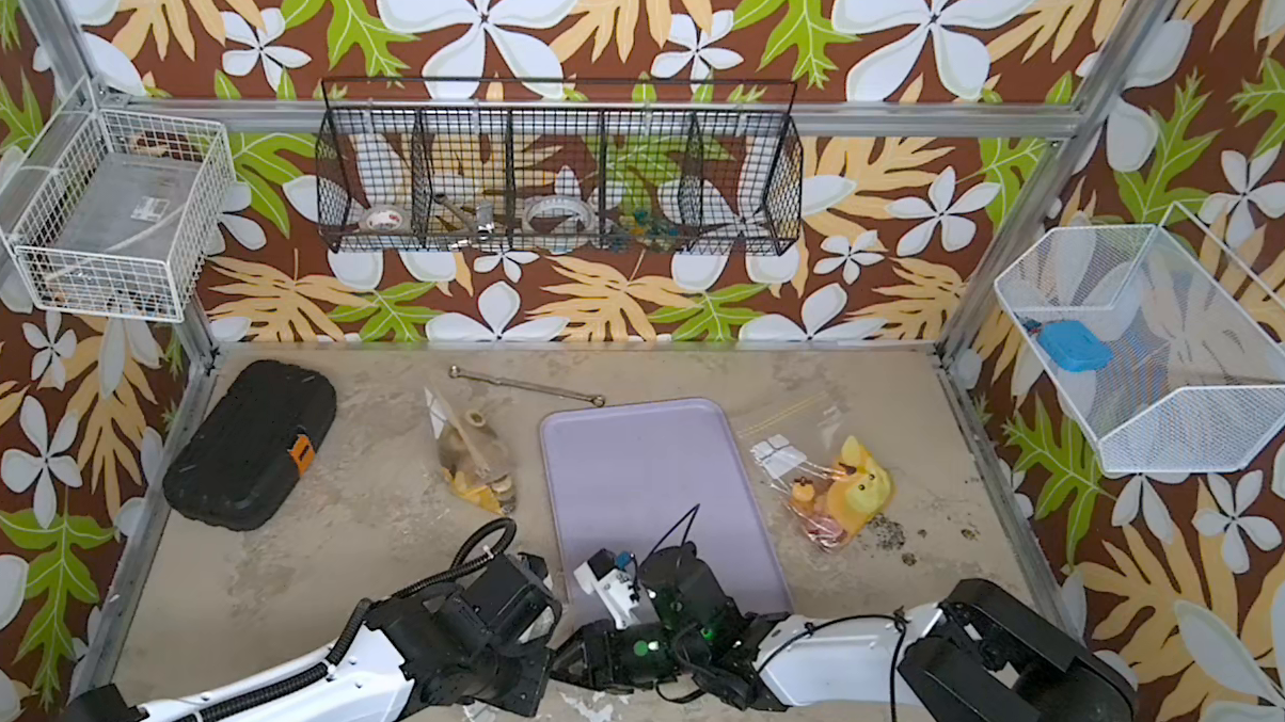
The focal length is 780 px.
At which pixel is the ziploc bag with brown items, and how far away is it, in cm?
(473, 455), 91.9 cm
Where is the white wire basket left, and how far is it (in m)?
(117, 212), 0.871 m
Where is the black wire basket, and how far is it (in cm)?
(514, 166), 99.0 cm
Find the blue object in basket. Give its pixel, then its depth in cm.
(1071, 345), 86.7 cm
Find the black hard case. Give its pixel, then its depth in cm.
(262, 433), 104.8 cm
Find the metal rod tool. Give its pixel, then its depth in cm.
(457, 371), 120.0 cm
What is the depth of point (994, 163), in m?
1.02
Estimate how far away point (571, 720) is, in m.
0.87
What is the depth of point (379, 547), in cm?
100.5
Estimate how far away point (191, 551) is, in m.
1.01
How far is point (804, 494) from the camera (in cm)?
102.0
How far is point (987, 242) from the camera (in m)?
1.12
